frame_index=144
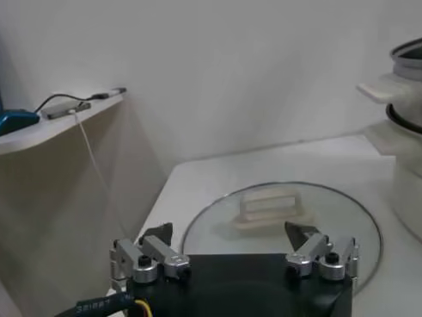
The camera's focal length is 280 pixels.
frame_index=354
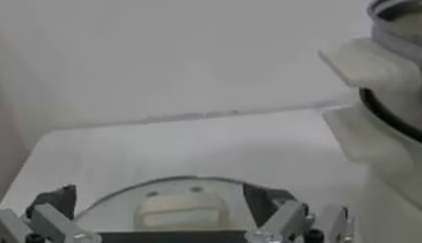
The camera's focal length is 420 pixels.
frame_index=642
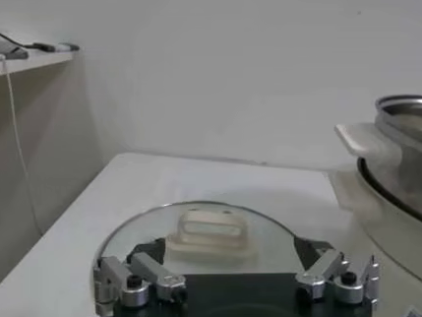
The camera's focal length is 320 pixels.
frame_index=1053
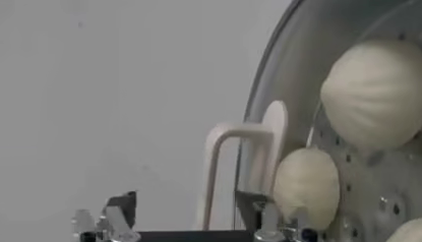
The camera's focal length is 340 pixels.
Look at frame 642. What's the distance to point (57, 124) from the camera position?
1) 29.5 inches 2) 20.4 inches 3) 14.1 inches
1
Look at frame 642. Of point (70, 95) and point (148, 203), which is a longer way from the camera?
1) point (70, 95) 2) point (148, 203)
1
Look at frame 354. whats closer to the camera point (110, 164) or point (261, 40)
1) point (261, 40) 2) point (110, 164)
2
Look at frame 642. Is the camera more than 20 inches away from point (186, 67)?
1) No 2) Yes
2
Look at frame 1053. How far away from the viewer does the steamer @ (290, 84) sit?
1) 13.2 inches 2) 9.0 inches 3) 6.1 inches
1
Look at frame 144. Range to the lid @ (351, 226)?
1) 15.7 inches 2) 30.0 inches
1
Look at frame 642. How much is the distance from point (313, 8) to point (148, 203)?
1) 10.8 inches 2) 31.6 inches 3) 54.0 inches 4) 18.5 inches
4
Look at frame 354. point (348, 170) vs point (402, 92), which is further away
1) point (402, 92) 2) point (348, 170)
2
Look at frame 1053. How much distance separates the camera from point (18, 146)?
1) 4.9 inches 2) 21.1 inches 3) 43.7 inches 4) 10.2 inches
2
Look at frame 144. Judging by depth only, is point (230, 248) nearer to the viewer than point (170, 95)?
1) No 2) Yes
2
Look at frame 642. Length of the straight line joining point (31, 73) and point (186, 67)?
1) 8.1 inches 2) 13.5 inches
2
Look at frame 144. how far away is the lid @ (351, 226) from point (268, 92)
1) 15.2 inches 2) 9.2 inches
1
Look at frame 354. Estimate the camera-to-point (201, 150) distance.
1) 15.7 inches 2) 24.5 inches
2
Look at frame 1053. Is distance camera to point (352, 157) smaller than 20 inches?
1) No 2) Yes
2
